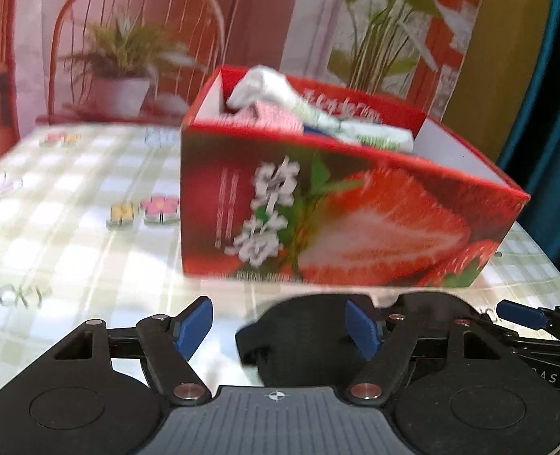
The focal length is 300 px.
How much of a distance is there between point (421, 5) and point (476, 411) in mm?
656

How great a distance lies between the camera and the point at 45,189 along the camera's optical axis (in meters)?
0.270

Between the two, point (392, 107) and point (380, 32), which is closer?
point (392, 107)

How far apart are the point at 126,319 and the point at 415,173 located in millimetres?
222

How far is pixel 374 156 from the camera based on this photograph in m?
0.175

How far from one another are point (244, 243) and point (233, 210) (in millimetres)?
29

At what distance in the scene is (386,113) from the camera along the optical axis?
372mm

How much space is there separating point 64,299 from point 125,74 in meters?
0.504

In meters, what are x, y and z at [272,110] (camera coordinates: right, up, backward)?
(-0.006, 0.093, -0.228)

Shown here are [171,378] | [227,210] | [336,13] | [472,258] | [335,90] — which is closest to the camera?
[171,378]

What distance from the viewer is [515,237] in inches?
15.81

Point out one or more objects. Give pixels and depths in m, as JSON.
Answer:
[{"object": "table", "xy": [62, 217], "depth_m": 0.244}, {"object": "white cloth", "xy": [263, 89], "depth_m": 0.274}, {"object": "open red strawberry box", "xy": [344, 217], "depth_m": 0.201}]

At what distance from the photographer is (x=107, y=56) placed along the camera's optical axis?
46.0 cm

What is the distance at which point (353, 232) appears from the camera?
210mm

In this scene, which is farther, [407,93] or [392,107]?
[407,93]

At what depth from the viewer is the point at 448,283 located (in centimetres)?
26.3

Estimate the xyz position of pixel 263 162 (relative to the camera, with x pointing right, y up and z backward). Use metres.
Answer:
(-0.010, 0.038, -0.172)

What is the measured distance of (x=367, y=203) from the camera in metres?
0.196
